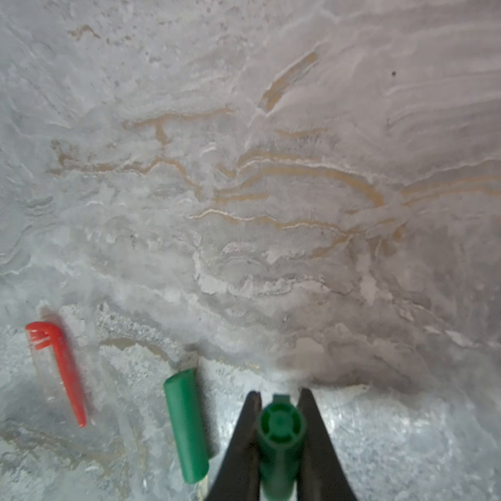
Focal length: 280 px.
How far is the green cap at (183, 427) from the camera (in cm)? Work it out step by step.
Physical size: about 1.2 cm
Edge pixels: (172, 429), (202, 424)
Apparent size = sqrt((202 - 172)^2 + (429 - 424)^2) = 30 px
Distance = focal length * physical size / apparent size = 280 * 1.2 / 30 = 11.2 cm
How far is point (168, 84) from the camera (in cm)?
10.8
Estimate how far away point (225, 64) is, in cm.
10.1
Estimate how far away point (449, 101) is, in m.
0.084
